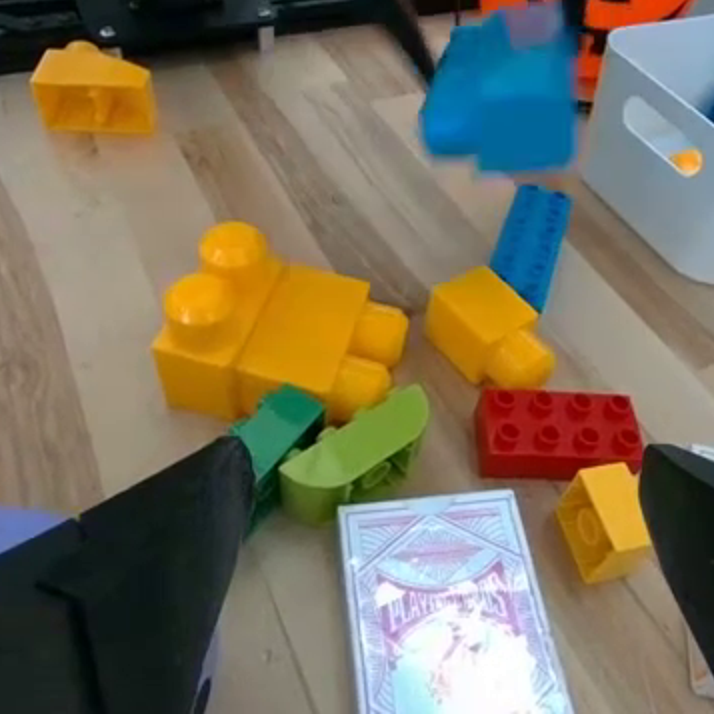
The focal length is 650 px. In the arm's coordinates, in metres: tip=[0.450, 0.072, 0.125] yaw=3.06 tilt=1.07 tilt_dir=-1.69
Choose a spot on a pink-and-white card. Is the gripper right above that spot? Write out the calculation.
Pink-and-white card: pixel (447, 597)
Going straight down, the gripper lands at: (394, 671)
Error right in the image ≈ 0.017 m
Error up in the image ≈ 0.023 m
Image right, in the arm's axes = (cos(yaw), sin(yaw)) = (cos(3.06), sin(3.06)) = (-0.997, 0.082)
Image up, in the arm's axes = (-sin(yaw), cos(yaw)) = (-0.082, -0.997)
Move = error right × image right + error up × image up = 0.017 × (-0.997, 0.082) + 0.023 × (-0.082, -0.997) = (-0.019, -0.022) m
Target = tip + move = (0.450, 0.072) + (-0.019, -0.022) = (0.431, 0.050) m
Distance to move = √((-0.019)² + (-0.022)²) = 0.029 m
Lined up (within 0.02 m)? 0.029 ≥ 0.02, so no
